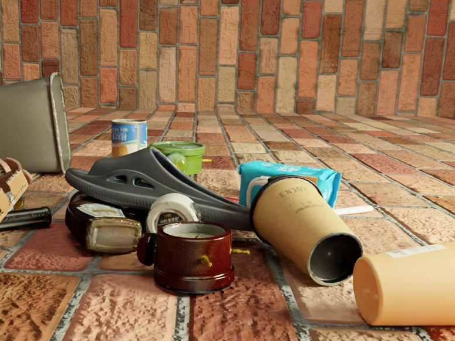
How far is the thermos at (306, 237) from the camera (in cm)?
59.6
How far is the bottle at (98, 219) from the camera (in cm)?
69.7
